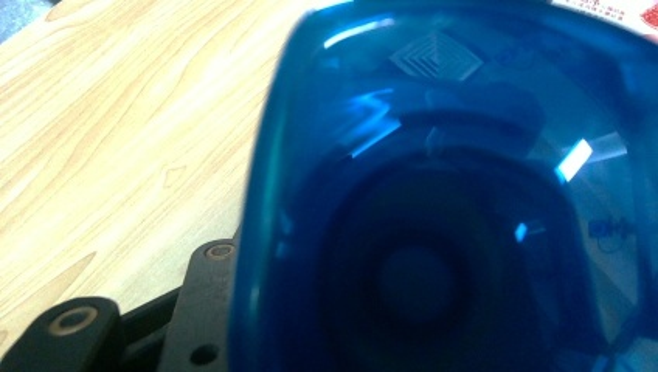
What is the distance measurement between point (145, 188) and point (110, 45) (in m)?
0.129

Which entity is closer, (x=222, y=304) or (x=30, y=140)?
(x=222, y=304)

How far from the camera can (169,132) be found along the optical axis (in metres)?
0.252

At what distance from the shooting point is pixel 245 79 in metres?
0.261

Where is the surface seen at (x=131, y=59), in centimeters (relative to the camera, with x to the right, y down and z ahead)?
(-15.9, -10.2, 26.9)

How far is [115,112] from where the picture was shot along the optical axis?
25.8cm

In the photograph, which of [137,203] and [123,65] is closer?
[137,203]

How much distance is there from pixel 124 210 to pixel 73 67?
0.131 metres

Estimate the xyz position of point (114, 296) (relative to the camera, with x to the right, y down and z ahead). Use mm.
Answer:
(-144, 74, 224)

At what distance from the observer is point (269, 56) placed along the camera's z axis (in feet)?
0.872

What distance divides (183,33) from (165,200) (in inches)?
5.51

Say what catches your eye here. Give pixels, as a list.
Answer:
- blue translucent container (449,216)

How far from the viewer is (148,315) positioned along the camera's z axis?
0.072m

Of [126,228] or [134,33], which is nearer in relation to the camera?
[126,228]

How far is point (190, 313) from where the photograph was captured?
63 mm

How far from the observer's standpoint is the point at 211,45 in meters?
0.270

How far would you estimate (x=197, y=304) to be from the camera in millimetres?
65

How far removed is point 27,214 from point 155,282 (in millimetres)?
111
